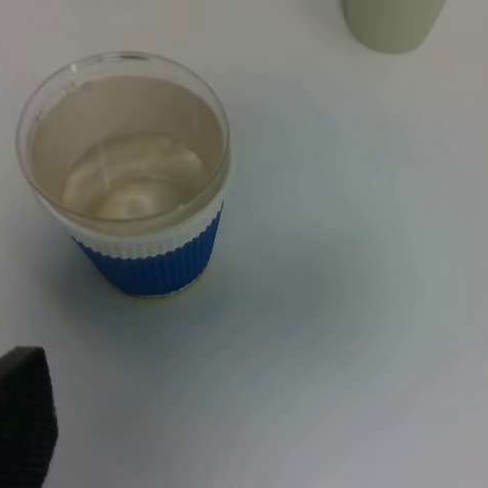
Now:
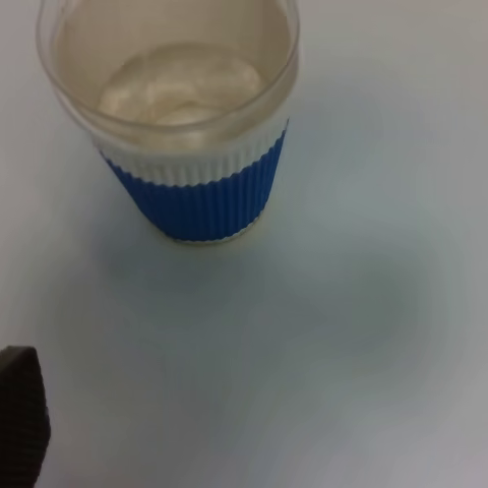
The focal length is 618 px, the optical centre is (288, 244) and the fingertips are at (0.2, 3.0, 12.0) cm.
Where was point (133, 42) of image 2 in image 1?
[92, 135]
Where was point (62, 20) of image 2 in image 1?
[36, 126]
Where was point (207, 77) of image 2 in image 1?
[156, 158]
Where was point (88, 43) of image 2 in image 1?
[57, 139]
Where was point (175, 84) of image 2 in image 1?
[128, 164]
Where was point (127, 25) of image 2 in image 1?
[90, 122]
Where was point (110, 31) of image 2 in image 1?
[76, 127]
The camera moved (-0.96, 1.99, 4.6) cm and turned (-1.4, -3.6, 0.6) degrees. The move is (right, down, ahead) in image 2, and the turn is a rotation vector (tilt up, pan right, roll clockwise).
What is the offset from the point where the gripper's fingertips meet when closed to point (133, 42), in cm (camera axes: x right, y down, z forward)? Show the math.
Match in image 1: (92, 135)
Lens distortion: small
Corrected for the turn = (92, 135) rotated by (1.4, 3.6, -0.6) degrees = (132, 123)
Parallax in y = 123 - 42 = 81 px
Pixels from centre = 123 - 244 = -121 px
Depth = (focal length × move down - pixels from centre × move ahead) / parallax = (618 × 1.99 - (-121) × 4.6) / 81 = (1229.82 - (-556.6)) / 81 = 1786.42 / 81 = 22.1 cm
Right of the camera = (x - centre x) × depth / focal length = (133 - 288) × 22.1 / 618 = -5.5 cm
Down from the camera = (y - centre y) × depth / focal length = (42 - 244) × 22.1 / 618 = -7.2 cm
Offset = (right, down, depth) - fingertips = (-5.5, -7.2, 22.1) - (0.2, 3.0, 12.0) = (-5.7, -10.2, 10.1) cm
Is that point where the fingertips would close? no
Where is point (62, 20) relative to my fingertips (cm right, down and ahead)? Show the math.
Match in image 1: (36, 126)
Lens distortion: small
Corrected for the turn = (36, 126) rotated by (1.4, 3.6, -0.6) degrees = (78, 116)
Parallax in y = 116 - 20 = 96 px
Pixels from centre = 116 - 244 = -128 px
Depth = (focal length × move down - pixels from centre × move ahead) / parallax = (618 × 1.99 - (-128) × 4.6) / 96 = (1229.82 - (-588.8)) / 96 = 1818.62 / 96 = 18.9 cm
Right of the camera = (x - centre x) × depth / focal length = (62 - 288) × 18.9 / 618 = -6.9 cm
Down from the camera = (y - centre y) × depth / focal length = (20 - 244) × 18.9 / 618 = -6.9 cm
Offset = (right, down, depth) - fingertips = (-6.9, -6.9, 18.9) - (0.2, 3.0, 12.0) = (-7.1, -9.9, 6.9) cm
Is that point where the fingertips would close? no
